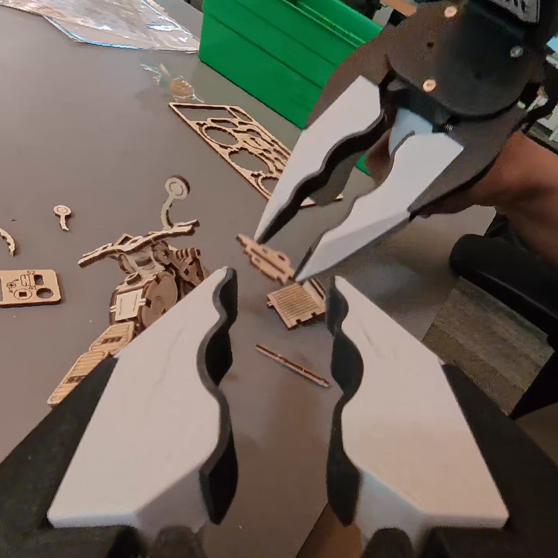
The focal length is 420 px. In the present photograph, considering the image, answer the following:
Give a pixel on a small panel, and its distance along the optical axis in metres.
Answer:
[22, 288], 0.203 metres

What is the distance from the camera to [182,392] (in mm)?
84

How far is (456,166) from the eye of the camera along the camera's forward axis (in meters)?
0.204

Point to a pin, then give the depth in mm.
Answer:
(63,214), 249 mm

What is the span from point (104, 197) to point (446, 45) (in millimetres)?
217

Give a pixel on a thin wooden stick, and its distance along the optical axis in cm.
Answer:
(292, 365), 22.8 cm

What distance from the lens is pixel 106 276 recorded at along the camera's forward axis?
9.10 inches

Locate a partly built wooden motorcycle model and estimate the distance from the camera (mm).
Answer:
(148, 284), 174 mm

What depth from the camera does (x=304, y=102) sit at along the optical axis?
48.3cm

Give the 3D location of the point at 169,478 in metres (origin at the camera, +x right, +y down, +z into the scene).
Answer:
(-0.018, 0.033, 0.066)

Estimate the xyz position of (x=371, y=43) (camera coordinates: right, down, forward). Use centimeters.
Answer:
(4.9, -12.3, 23.2)

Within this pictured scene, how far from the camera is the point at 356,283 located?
0.314m

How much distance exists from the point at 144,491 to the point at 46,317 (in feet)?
0.533

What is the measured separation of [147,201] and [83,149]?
65 millimetres

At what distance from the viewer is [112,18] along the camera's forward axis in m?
0.525

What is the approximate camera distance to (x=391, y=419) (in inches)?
3.02

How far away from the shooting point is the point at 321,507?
0.575 ft

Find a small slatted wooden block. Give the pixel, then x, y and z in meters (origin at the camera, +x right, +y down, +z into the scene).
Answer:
[295, 302], at (0.010, 0.016, 0.260)

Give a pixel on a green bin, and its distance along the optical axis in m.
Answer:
[276,48], 0.474 m
